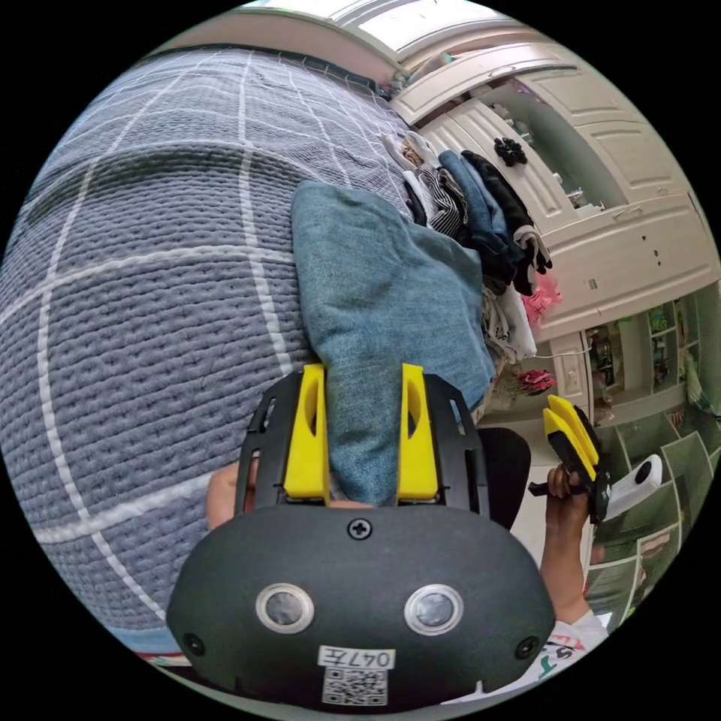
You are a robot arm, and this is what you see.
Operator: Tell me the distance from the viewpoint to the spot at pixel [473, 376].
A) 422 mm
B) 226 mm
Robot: B)
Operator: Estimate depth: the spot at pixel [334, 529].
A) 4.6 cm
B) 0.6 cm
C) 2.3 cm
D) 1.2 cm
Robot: A)
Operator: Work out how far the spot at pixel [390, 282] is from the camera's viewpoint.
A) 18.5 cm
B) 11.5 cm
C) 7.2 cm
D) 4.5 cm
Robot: A)
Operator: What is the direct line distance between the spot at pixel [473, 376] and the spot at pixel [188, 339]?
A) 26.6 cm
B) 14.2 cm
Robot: A)
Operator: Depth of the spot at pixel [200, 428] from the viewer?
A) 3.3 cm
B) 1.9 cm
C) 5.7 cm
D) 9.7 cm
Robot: D)
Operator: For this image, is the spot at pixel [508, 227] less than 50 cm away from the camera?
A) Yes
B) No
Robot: A)
